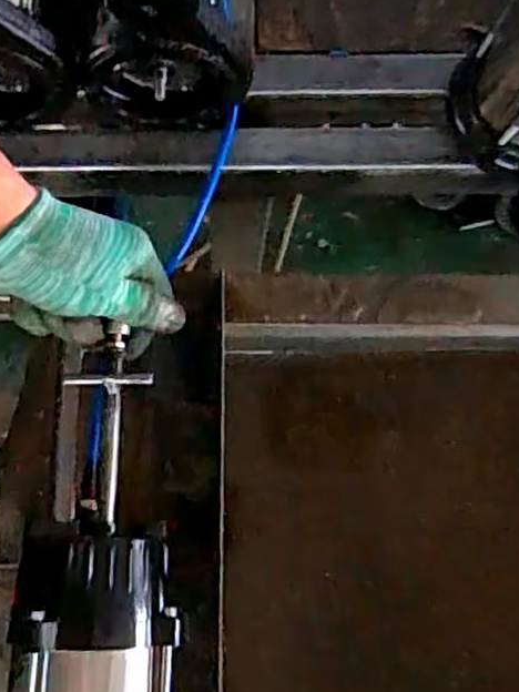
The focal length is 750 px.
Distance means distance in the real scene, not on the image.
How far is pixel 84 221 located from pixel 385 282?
0.774ft

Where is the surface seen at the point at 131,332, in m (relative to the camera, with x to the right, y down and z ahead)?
(-0.082, -0.011, 0.475)

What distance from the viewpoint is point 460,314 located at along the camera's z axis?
22.21 inches

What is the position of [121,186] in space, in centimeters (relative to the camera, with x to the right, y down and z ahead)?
(-11.4, -13.3, 60.3)

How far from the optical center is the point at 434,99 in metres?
0.60

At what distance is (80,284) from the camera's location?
42.8 cm

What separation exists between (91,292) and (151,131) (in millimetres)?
194

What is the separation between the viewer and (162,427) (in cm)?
54.4

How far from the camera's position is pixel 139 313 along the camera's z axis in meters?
0.46

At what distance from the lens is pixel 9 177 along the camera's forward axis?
1.316ft

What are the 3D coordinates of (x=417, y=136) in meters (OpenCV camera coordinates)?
(0.123, -0.167, 0.581)

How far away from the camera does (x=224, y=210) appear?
0.65 m

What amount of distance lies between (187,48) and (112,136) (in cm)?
11.4

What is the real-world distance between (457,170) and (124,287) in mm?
291

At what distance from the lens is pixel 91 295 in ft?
1.43

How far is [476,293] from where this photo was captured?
564 millimetres

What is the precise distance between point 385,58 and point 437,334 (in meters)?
0.23
